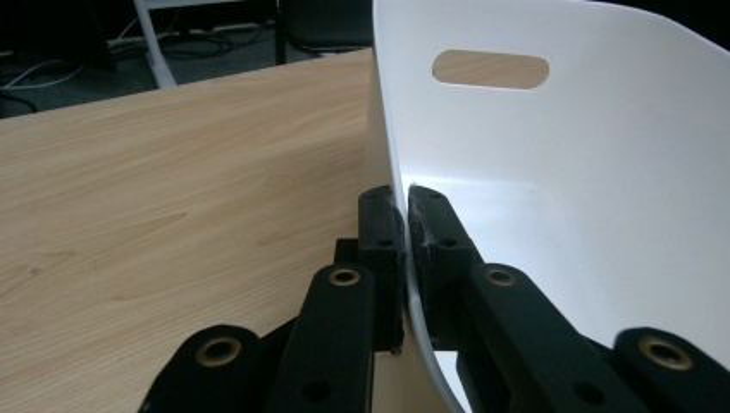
Depth estimate for the point at (663, 123), please. I need it in inches. No need to be exact. Number only. 9
Depth estimate for the point at (142, 183), please. I need it in inches. No need to be exact. Number only. 12
Depth estimate for the point at (577, 186), please. I need it in inches. No need to be exact. Number only. 11
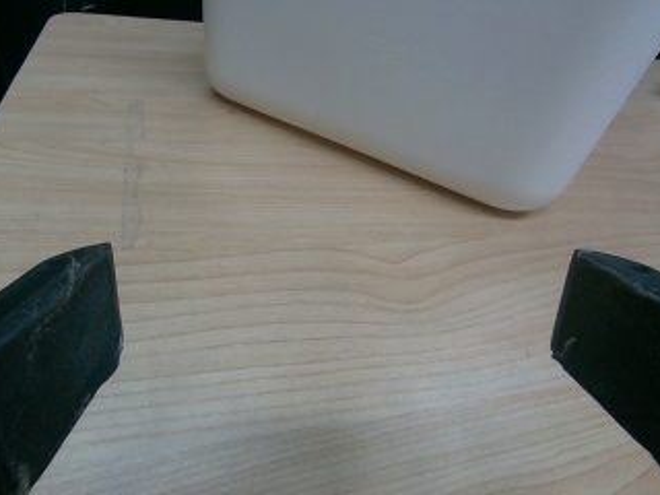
Depth estimate for the point at (13, 260), please. I need it in inches. No need to be exact. Number only. 7
Depth estimate for the point at (467, 69), please. I need it in inches. No need to be exact. Number only. 8
Depth estimate for the point at (151, 190), please. I need it in inches. No need to be exact. Number only. 9
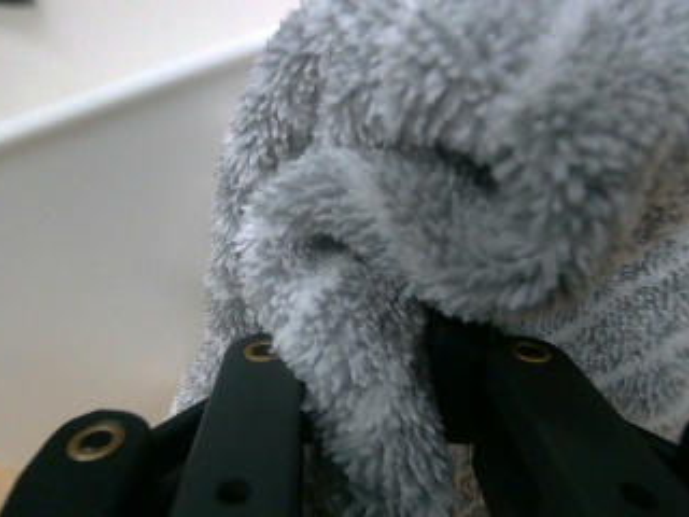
Depth estimate for the point at (382, 375), please. I need it in inches. No need to be exact. Number only. 3
Depth estimate for the point at (524, 356), please. I need it in inches. No need to be exact. Number only. 3
Depth estimate for the point at (474, 319), please. I need it in inches. No need to be exact. Number only. 3
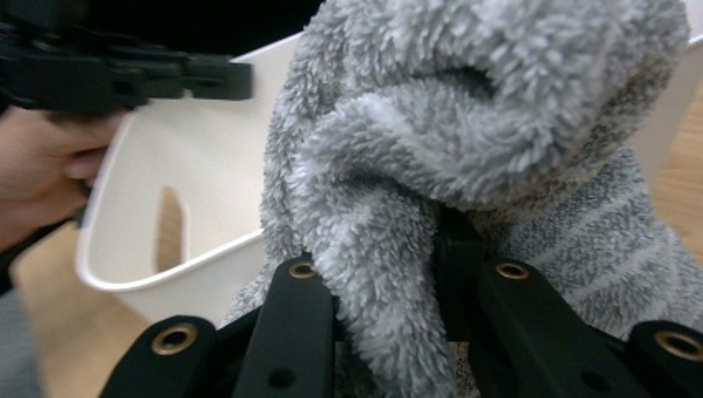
Depth estimate for the point at (690, 143), please. I need it in inches. No need to be exact. Number only. 11
Depth estimate for the point at (239, 382), please. I need it in inches. No need to be exact. Number only. 2
